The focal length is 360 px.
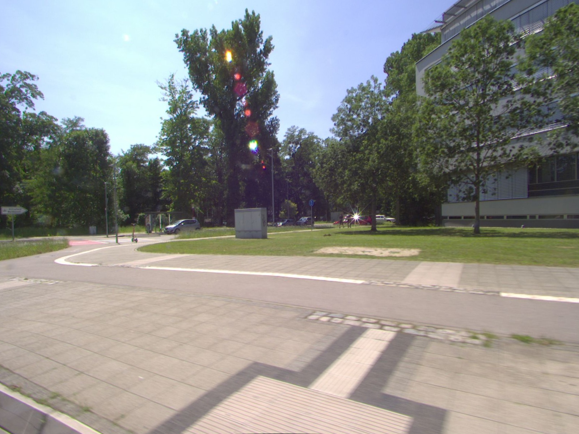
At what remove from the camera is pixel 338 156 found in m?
27.4

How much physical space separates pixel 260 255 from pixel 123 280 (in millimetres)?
4459

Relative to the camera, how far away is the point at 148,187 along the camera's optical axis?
210ft

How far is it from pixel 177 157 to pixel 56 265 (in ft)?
144

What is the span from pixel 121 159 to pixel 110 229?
24.6 m

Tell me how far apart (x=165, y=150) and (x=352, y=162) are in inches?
1316

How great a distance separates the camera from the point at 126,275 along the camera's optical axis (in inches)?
318

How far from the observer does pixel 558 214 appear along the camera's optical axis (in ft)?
79.7

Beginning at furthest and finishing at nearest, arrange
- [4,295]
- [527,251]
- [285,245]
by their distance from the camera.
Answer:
[285,245] > [527,251] > [4,295]

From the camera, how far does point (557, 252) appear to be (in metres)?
9.24

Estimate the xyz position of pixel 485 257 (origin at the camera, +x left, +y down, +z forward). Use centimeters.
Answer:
(-483, 96, 891)

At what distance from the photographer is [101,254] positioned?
13.2m

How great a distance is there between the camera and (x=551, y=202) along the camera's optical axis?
24686 millimetres

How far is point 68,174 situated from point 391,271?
44.0 meters

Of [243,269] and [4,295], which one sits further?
[243,269]

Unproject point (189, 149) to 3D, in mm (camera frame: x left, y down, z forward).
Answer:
(14177, -9130, 49848)

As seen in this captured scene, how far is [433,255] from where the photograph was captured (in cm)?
960

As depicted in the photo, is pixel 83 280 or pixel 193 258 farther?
pixel 193 258

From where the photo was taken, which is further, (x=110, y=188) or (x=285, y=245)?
(x=110, y=188)

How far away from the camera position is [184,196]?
49413mm

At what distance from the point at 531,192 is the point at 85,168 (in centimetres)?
4400

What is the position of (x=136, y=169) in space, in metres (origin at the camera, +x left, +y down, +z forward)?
(24.99, -7.42, 57.35)

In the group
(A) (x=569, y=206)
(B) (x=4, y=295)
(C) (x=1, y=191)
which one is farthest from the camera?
(C) (x=1, y=191)
